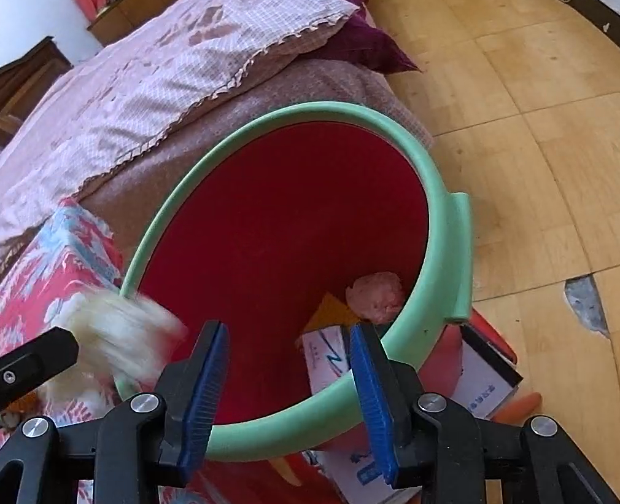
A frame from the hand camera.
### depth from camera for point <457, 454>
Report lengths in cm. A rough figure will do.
Close to 6 cm.

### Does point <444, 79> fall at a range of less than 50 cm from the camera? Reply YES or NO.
NO.

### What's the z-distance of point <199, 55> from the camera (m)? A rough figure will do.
It's roughly 0.58 m from the lens.

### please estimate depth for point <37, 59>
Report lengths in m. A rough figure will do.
Point <37, 59> sits about 2.00 m away.

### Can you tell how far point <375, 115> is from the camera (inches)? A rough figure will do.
Estimated at 9 in.

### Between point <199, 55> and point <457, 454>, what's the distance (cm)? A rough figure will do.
Straight line: 67 cm.

